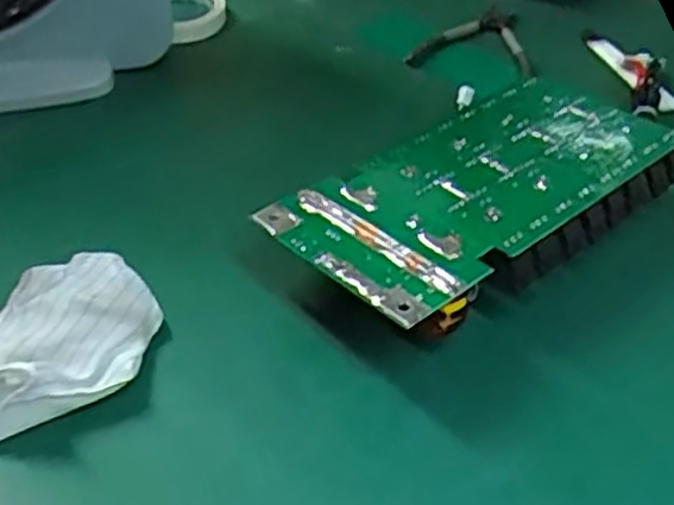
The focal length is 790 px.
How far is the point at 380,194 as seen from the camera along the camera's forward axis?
48.6 centimetres

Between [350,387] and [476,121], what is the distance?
215mm

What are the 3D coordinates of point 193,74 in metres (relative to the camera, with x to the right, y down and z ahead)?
(-0.134, -0.166, 0.728)

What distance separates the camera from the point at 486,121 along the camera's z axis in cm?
54.7

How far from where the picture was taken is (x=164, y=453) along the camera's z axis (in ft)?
1.346

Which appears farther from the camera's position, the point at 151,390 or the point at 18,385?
the point at 151,390

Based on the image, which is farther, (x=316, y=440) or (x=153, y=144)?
(x=153, y=144)

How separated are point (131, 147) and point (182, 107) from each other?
0.206ft

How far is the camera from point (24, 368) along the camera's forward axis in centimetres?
38.5

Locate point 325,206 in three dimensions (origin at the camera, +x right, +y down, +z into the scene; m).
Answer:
(-0.007, -0.028, 0.473)

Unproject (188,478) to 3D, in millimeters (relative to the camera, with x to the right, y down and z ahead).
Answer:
(-76, 115, 400)

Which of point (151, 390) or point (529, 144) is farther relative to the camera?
point (529, 144)

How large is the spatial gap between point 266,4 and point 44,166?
0.279 m

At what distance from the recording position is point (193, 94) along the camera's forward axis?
751 millimetres

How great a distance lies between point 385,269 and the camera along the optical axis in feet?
1.392

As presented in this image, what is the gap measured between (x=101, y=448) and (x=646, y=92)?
1.567 ft

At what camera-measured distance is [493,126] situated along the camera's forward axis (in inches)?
21.29

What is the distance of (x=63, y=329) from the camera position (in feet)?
1.397

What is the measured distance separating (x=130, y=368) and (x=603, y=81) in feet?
1.607

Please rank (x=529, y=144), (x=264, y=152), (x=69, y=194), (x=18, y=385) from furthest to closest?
1. (x=264, y=152)
2. (x=69, y=194)
3. (x=529, y=144)
4. (x=18, y=385)

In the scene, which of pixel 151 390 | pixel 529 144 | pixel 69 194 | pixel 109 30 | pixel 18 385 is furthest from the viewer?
pixel 109 30

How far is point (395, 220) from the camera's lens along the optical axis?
0.466 m

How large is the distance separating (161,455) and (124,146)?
402 millimetres
